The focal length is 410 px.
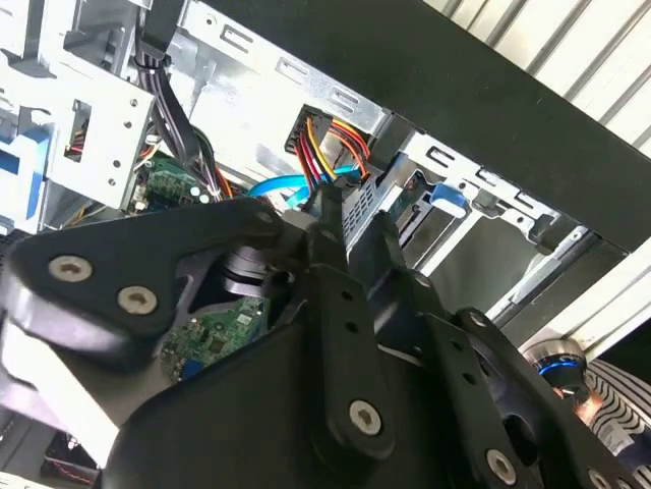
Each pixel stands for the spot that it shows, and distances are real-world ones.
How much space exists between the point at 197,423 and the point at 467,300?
22.9cm

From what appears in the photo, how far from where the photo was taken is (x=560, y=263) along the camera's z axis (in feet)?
0.636

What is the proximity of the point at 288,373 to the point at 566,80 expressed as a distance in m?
0.340

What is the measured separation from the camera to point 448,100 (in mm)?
149

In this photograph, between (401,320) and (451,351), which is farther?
(401,320)

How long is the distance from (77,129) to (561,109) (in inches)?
7.80

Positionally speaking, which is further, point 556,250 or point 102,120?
point 556,250

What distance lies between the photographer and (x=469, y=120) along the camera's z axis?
0.500 ft

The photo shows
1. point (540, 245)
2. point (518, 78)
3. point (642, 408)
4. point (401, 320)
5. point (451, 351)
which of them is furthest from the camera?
point (642, 408)

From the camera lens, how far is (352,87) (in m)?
0.147

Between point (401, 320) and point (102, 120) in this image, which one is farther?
point (102, 120)

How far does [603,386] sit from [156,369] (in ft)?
2.296

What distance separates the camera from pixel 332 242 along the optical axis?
11.6 cm

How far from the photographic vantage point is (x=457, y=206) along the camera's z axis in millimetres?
183

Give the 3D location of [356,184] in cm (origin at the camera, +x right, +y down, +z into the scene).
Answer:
(2.0, -3.6, 25.1)

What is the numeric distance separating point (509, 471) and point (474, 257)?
9.01 inches

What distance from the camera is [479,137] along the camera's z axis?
6.13 inches

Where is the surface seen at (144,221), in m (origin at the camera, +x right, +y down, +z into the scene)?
(-0.039, -0.005, 0.087)

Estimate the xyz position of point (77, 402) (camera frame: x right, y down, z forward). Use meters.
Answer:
(-0.038, 0.025, 0.062)

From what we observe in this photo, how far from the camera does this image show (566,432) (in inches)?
3.35

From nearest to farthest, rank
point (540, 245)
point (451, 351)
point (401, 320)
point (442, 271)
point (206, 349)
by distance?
point (451, 351), point (401, 320), point (540, 245), point (442, 271), point (206, 349)

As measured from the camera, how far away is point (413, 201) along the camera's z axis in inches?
7.76
